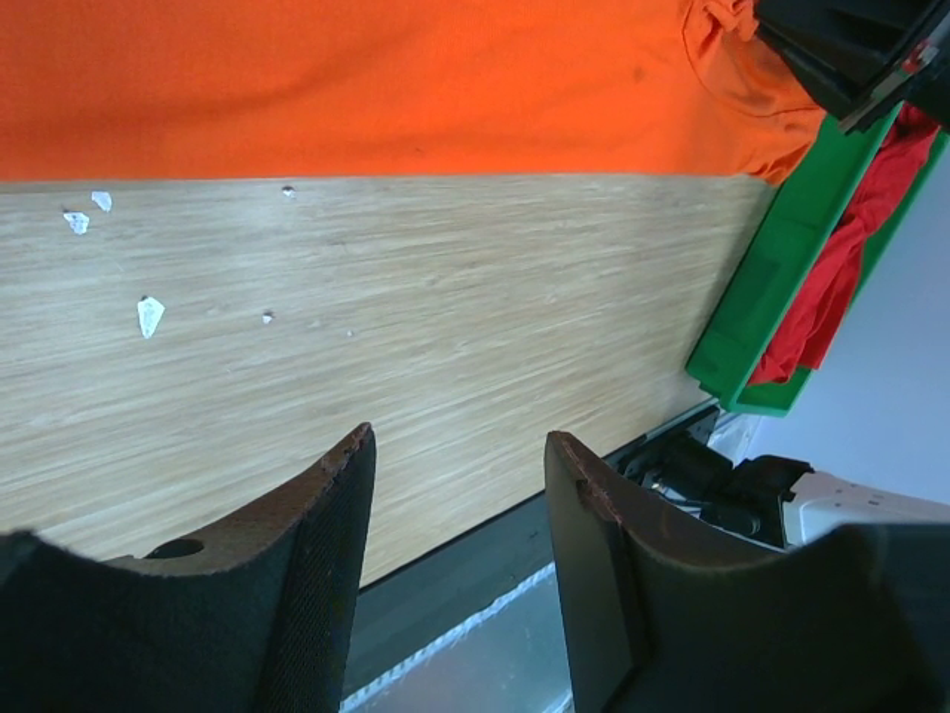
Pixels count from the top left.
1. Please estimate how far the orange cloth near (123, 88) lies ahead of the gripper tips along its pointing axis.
Around 9.6 cm
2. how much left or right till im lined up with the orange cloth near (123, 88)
Left by 10.4 cm
